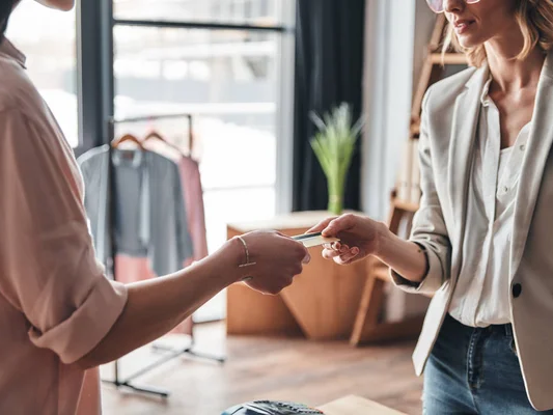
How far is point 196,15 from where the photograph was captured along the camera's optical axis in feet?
14.3

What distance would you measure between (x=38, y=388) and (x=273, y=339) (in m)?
3.24

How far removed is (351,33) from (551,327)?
3.27 m

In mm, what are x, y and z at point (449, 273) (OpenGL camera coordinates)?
(367, -140, -1692)

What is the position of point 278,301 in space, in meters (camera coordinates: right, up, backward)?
(0.01, -0.52, -4.37)

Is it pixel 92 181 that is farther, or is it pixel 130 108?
pixel 130 108

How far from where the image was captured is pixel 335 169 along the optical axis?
433cm

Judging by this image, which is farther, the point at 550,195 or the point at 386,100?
the point at 386,100

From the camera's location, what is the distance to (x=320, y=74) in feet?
14.8

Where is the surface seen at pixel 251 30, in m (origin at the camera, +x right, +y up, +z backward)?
(-0.14, 1.01, -4.53)

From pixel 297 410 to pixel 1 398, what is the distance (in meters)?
0.69

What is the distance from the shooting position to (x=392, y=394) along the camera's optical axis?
3.52 meters

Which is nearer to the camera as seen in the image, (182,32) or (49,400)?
(49,400)

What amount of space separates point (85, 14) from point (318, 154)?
147cm

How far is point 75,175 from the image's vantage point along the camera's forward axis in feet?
3.40

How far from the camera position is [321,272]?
4258mm

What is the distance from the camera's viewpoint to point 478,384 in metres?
1.60

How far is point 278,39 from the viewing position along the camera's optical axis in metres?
4.65

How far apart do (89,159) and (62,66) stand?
0.74 m

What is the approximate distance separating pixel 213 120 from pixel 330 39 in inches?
31.7

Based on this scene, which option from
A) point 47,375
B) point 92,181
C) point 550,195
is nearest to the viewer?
point 47,375

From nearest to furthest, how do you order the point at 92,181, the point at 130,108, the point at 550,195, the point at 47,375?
the point at 47,375 → the point at 550,195 → the point at 92,181 → the point at 130,108

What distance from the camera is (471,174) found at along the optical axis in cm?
165
